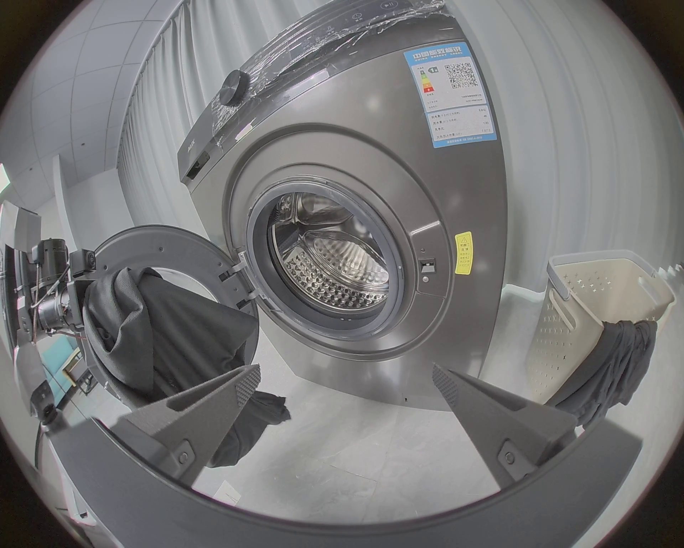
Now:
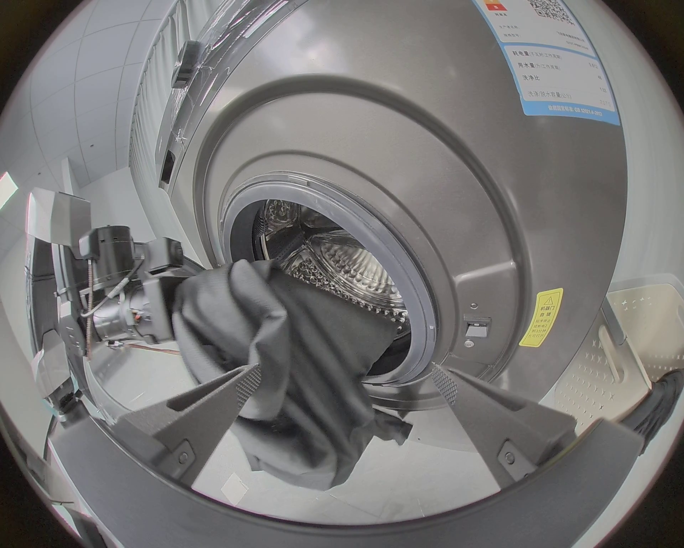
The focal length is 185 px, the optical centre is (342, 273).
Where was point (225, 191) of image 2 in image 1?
[256, 186]
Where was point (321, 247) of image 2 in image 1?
[313, 241]
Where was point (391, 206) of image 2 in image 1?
[370, 193]
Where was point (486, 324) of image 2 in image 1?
[433, 262]
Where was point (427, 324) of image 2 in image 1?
[397, 266]
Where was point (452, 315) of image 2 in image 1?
[412, 259]
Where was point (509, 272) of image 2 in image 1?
[438, 227]
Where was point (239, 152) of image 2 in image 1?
[275, 159]
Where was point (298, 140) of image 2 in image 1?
[320, 157]
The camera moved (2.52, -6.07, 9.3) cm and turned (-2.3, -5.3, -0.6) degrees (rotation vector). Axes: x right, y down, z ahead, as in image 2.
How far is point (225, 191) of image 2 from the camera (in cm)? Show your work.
Same point in image 1: (256, 186)
Lens distortion: too large to triangulate
Depth by eye ≈ 19.3 cm
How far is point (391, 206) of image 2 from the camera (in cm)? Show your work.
Same point in image 1: (370, 193)
Lens distortion: small
Without the rotation = (370, 193) rotated by (2.3, 5.3, 0.6) degrees = (389, 183)
Parallax in y = 183 - 206 = -23 px
Pixels from centre = 183 - 273 = -90 px
Depth = (focal length * move down - pixels from centre * move ahead) / parallax = (185 * (-6.07) - (-90) * 9.3) / (-23) = (-1122.95 - (-837)) / (-23) = -285.95 / (-23) = 12.4 cm
